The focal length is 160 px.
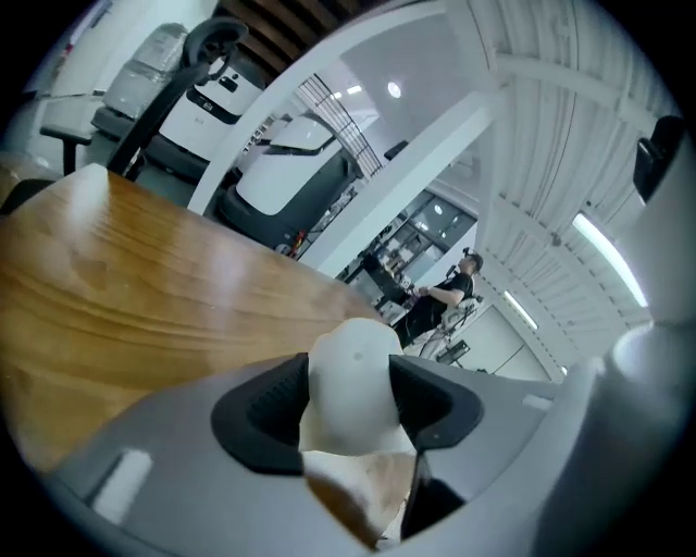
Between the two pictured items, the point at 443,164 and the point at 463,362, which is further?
the point at 463,362

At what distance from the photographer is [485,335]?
4134 mm

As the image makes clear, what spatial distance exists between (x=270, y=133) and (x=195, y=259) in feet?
6.27

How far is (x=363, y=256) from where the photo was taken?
168.5 centimetres

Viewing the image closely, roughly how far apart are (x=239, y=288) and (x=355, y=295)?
481 mm

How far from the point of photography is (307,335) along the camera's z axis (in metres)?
0.29

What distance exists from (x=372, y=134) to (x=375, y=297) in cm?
690.9

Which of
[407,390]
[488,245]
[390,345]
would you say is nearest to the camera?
[407,390]

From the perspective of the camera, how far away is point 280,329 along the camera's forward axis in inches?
9.92

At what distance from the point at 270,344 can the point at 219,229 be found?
0.28 metres

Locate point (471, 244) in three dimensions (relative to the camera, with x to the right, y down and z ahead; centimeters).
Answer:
(438.2, -113.1, 500.1)

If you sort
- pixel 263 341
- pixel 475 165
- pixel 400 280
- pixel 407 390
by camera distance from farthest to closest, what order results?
pixel 475 165
pixel 400 280
pixel 263 341
pixel 407 390

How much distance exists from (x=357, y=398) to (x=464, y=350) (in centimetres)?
587.8

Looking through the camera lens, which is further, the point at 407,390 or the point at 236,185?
the point at 236,185

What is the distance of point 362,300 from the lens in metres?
0.70

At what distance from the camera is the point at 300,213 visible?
122.4 centimetres

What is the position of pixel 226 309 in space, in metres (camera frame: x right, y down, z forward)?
(-0.171, 0.047, 0.198)

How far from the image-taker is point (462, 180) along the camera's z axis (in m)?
4.62

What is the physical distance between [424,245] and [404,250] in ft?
2.86

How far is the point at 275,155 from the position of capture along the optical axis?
3.028ft

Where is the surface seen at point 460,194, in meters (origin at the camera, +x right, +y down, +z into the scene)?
(4.080, -2.980, 4.934)

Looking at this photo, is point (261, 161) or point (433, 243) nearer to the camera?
point (261, 161)

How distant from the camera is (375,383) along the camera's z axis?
0.08 m
